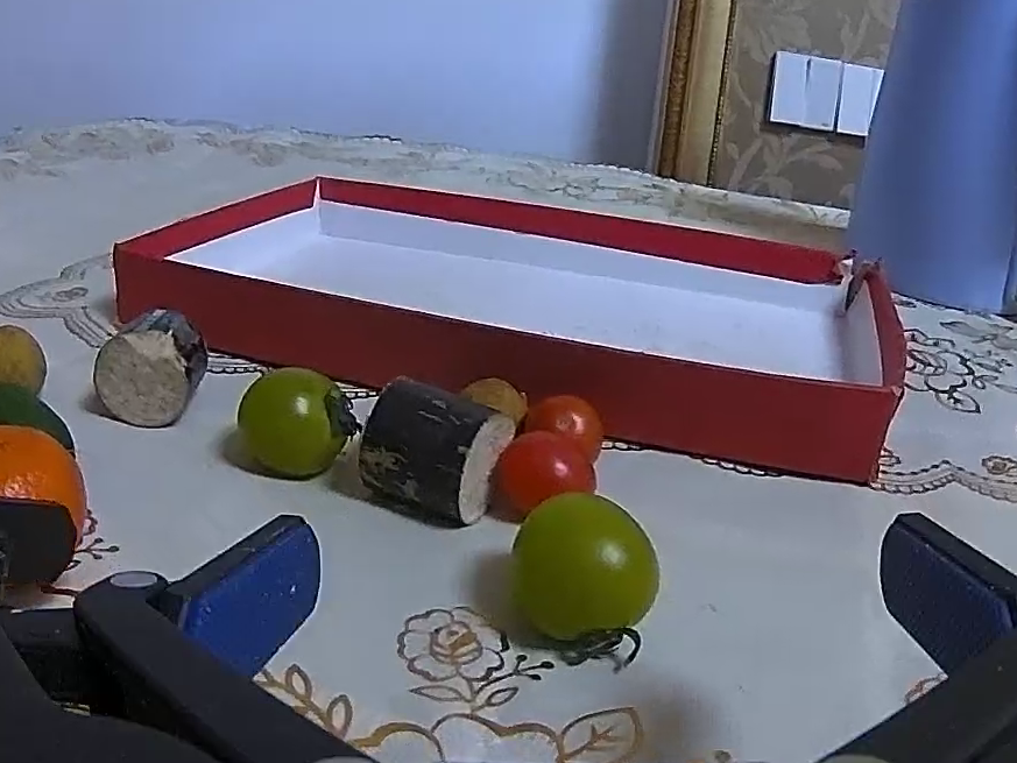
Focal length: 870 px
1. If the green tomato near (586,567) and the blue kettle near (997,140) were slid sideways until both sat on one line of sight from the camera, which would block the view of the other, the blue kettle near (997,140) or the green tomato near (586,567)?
the green tomato
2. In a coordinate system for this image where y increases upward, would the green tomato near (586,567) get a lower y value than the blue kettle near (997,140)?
yes
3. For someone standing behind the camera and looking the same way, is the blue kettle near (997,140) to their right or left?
right
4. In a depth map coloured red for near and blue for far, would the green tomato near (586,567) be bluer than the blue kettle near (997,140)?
no
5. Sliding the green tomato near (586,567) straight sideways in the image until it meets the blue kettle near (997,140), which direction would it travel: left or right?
right
